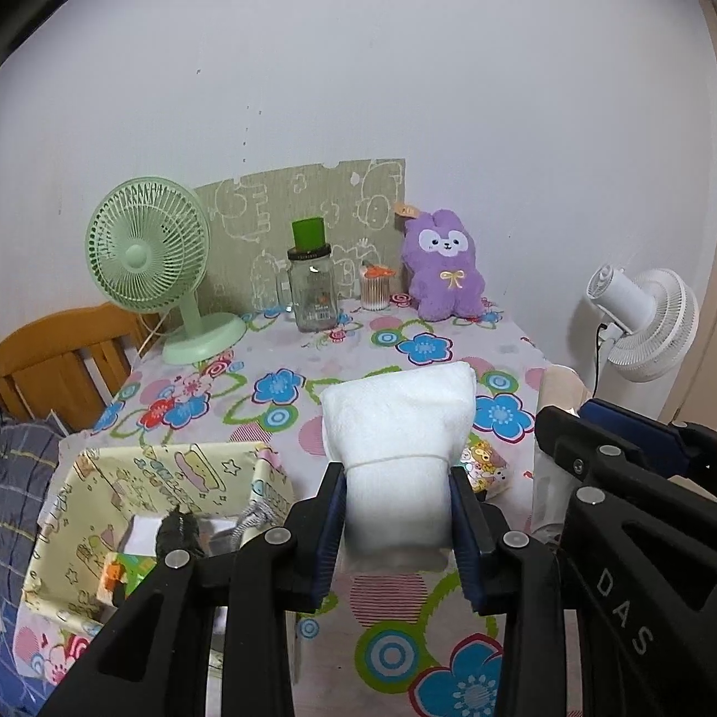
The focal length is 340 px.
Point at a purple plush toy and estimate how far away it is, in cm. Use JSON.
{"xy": [442, 265], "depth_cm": 55.7}
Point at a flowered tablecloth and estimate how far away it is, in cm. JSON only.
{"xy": [279, 386], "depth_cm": 44.4}
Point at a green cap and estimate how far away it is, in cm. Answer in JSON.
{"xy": [309, 234], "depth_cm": 48.6}
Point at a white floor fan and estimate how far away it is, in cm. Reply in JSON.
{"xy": [649, 325], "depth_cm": 59.0}
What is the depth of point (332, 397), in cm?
14.0
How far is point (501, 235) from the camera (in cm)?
66.0
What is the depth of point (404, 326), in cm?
57.0
